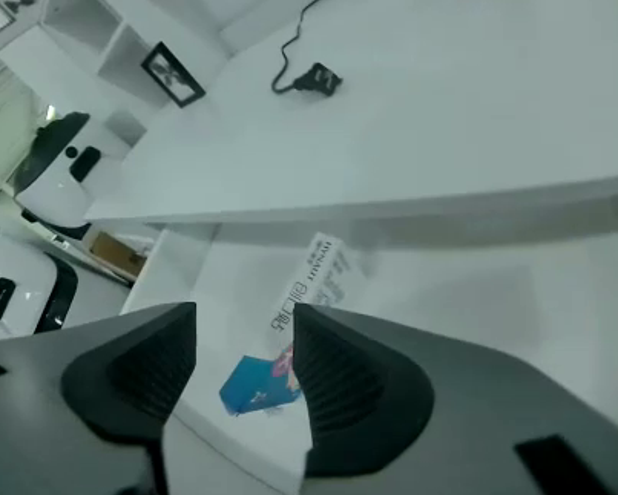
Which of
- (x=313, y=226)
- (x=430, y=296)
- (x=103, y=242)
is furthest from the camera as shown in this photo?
(x=103, y=242)

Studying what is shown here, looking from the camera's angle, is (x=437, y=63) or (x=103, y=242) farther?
(x=103, y=242)

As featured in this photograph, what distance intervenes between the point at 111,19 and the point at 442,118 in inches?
36.59

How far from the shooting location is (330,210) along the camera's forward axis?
0.129m

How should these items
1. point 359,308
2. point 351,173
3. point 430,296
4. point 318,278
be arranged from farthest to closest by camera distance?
point 359,308, point 430,296, point 318,278, point 351,173

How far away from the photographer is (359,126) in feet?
0.463

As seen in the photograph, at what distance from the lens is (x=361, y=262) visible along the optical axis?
23.5 cm

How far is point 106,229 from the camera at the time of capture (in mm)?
418

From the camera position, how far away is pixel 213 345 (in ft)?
0.879

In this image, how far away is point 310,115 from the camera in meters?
0.171

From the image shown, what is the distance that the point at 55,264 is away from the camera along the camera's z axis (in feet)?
2.015

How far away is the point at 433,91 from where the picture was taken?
126 mm

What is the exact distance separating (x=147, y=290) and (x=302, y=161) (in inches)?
10.37

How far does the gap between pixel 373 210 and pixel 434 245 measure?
0.121m

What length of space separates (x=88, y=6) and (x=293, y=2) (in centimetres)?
65.0

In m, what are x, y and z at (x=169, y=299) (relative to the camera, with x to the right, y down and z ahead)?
(-0.188, 0.082, 0.289)

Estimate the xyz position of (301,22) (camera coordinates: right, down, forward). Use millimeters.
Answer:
(15, -452, 339)

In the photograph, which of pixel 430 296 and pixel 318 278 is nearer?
pixel 318 278

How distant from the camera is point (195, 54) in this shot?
1.263ft

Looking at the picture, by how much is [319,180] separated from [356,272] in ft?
0.301

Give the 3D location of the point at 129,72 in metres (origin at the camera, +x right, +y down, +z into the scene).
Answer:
(-0.526, -0.520, 0.424)

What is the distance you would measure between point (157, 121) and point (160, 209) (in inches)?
20.96

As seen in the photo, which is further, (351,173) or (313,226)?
(313,226)
